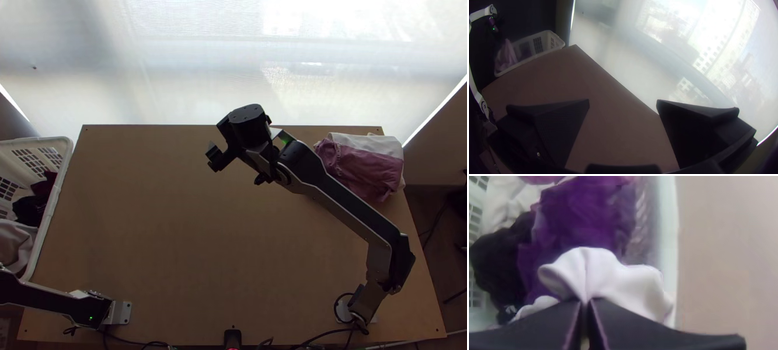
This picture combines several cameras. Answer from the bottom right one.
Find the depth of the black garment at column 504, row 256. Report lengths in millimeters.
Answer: 384
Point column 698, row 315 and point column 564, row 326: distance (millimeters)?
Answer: 232
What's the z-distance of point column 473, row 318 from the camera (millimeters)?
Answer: 416
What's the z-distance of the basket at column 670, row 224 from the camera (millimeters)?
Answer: 261
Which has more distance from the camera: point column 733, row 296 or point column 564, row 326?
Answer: point column 733, row 296
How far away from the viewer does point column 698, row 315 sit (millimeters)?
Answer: 265
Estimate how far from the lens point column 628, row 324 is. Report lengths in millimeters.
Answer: 67
